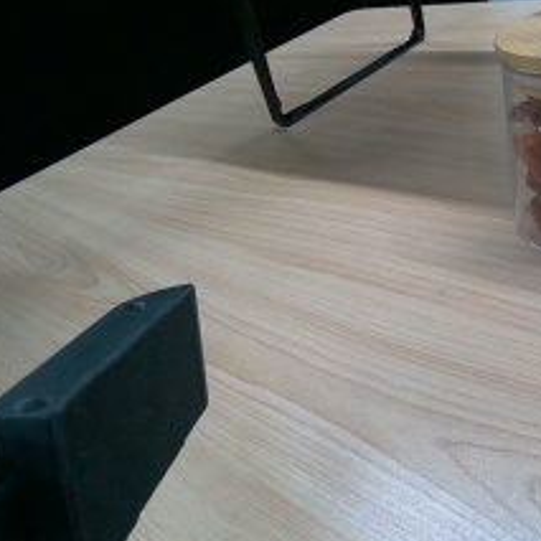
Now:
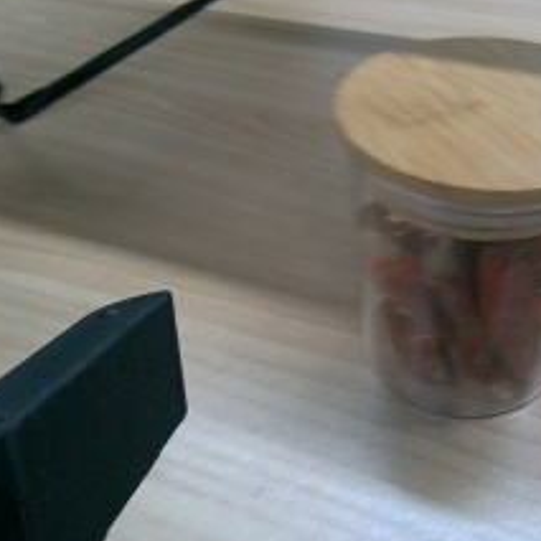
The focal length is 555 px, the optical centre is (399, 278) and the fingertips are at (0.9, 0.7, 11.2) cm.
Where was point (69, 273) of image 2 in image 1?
[323, 197]
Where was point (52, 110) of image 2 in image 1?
[308, 118]
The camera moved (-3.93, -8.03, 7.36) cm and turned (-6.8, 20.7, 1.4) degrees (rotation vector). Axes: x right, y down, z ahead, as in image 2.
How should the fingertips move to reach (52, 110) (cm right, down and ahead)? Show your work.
In image 1: (308, 118)
Lens distortion: small
With the camera's turn undone = (308, 118) rotated by (6.8, -20.7, -1.4) degrees = (62, 19)
Shift in y = 19 − 110 = -91 px
Pixels from centre = 19 − 278 = -259 px
Depth = (focal length × move down − pixels from centre × move ahead) ÷ shift = (555 × (-8.03) − (-259) × 7.36) ÷ (-91) = (-4456.65 − (-1906.24)) ÷ (-91) = -2550.41 ÷ (-91) = 28.0 cm
Right of the camera ≈ -17.7 cm
Down from the camera ≈ -8.5 cm
Offset = (right, down, depth) − fingertips = (-17.7, -8.5, 28.0) − (0.9, 0.7, 11.2) = (-18.6, -9.2, 16.8) cm
Would closing now pinch that exact spot? no
